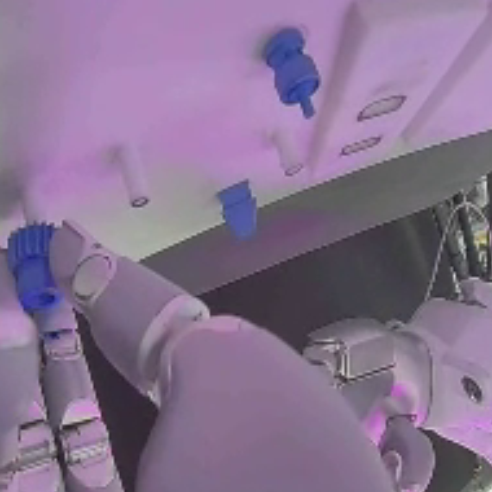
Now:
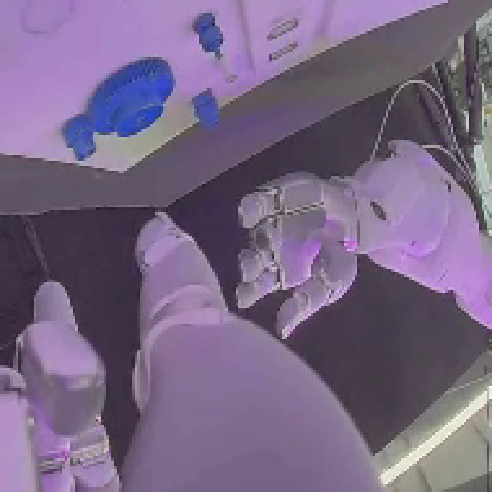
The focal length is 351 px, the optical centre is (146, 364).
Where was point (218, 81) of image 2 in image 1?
[268, 167]
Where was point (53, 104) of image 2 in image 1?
out of view
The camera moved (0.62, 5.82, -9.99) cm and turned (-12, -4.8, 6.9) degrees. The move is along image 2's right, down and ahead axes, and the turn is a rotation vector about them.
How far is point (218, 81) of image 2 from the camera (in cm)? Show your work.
Same point in image 1: (268, 167)
Lens distortion: too large to triangulate
Estimated depth ~ 24.3 cm
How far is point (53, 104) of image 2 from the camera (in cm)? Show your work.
Same point in image 1: out of view, so can't triangulate
Estimated depth ~ 17.3 cm
